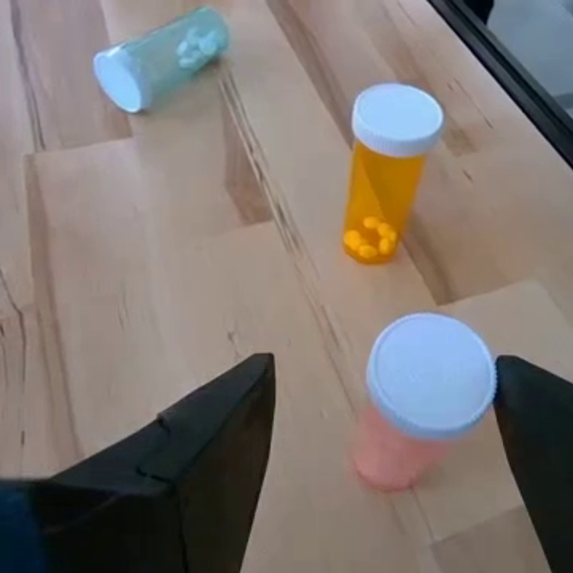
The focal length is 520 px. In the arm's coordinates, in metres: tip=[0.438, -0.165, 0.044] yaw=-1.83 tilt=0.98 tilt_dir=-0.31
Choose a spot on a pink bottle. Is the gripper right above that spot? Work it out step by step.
Pink bottle: pixel (427, 403)
Where the gripper would land: (395, 380)
Error right in the picture ≈ 0.006 m
Error up in the picture ≈ -0.006 m
Picture right, in the arm's axes = (cos(yaw), sin(yaw)) = (cos(-1.83), sin(-1.83)) = (-0.256, -0.967)
Picture up, in the arm's axes = (-sin(yaw), cos(yaw)) = (0.967, -0.256)
Move = error right × picture right + error up × picture up = 0.006 × (-0.256, -0.967) + (-0.006) × (0.967, -0.256) = (-0.007, -0.004) m
Goal = tip + move = (0.438, -0.165) + (-0.007, -0.004) = (0.431, -0.169) m
Length of the move = √((-0.007)² + (-0.004)²) = 0.008 m
Lined up (within 0.02 m)? 0.008 < 0.02, so yes
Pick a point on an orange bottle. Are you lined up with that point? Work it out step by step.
Orange bottle: pixel (384, 177)
Where the gripper would land: (395, 380)
Error right in the picture ≈ 0.003 m
Error up in the picture ≈ 0.075 m
Picture right, in the arm's axes = (cos(yaw), sin(yaw)) = (cos(-1.83), sin(-1.83)) = (-0.256, -0.967)
Picture up, in the arm's axes = (-sin(yaw), cos(yaw)) = (0.967, -0.256)
Move = error right × picture right + error up × picture up = 0.003 × (-0.256, -0.967) + 0.075 × (0.967, -0.256) = (0.072, -0.022) m
Goal = tip + move = (0.438, -0.165) + (0.072, -0.022) = (0.510, -0.187) m
Length of the move = √(0.072² + (-0.022)²) = 0.075 m
Lined up (within 0.02 m)? 0.075 ≥ 0.02, so no
